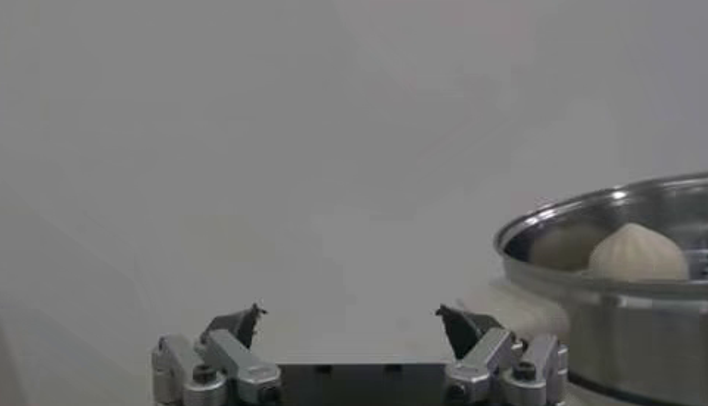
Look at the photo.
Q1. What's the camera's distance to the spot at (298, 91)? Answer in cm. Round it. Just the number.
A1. 62

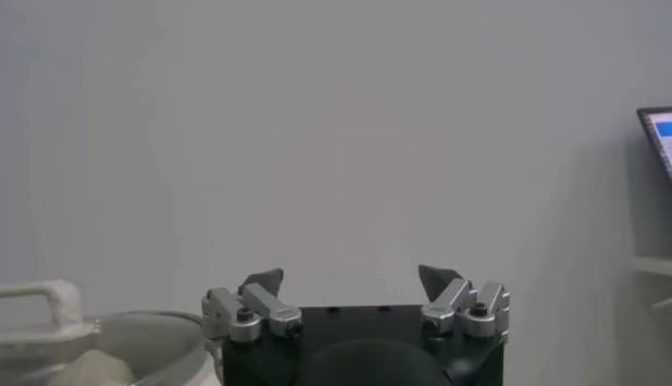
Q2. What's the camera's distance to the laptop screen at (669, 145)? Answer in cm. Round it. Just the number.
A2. 57

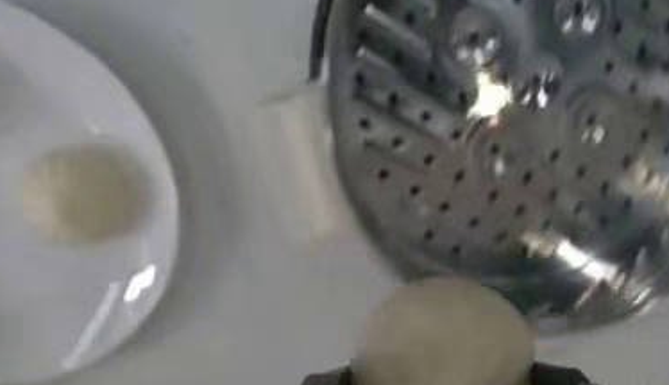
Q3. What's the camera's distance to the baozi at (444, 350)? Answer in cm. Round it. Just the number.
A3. 22

